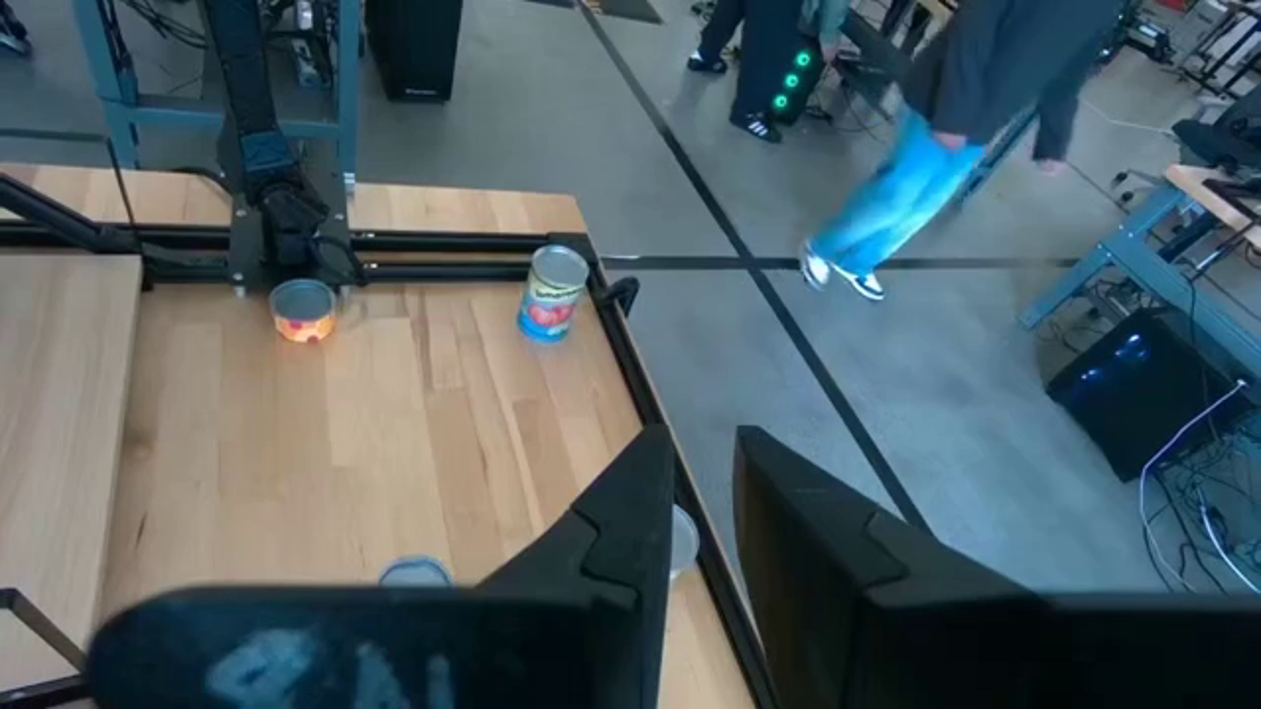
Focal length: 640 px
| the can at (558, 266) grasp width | 60 mm |
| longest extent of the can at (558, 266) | 115 mm |
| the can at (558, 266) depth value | 753 mm |
